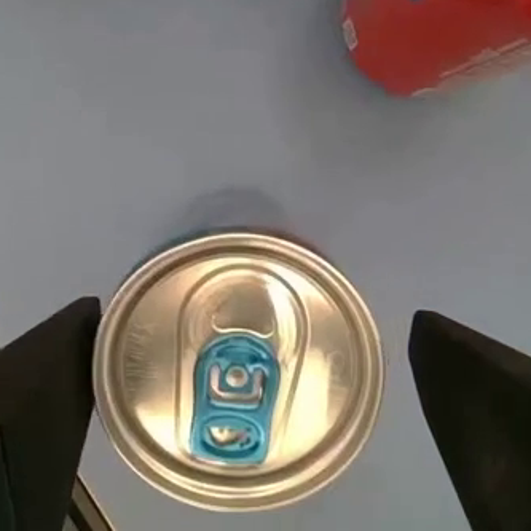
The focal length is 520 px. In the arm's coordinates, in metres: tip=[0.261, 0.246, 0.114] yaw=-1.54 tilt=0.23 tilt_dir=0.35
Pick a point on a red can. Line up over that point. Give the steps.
Red can: pixel (452, 18)
Spot straight below the gripper: (263, 334)
Gap right in the picture ≈ 0.045 m
Gap up in the picture ≈ 0.071 m
Picture right, in the arm's axes = (cos(yaw), sin(yaw)) = (cos(-1.54), sin(-1.54)) = (0.031, -1.000)
Picture up, in the arm's axes = (-sin(yaw), cos(yaw)) = (1.000, 0.031)
Move = gap right · picture right + gap up · picture up = 0.045 · (0.031, -1.000) + 0.071 · (1.000, 0.031) = (0.072, -0.043) m
Goal = tip + move = (0.261, 0.246) + (0.072, -0.043) = (0.333, 0.203) m
Distance to move = √(0.072² + (-0.043)²) = 0.084 m
Lined up before moving (within 0.02 m)? 0.084 ≥ 0.02, so no
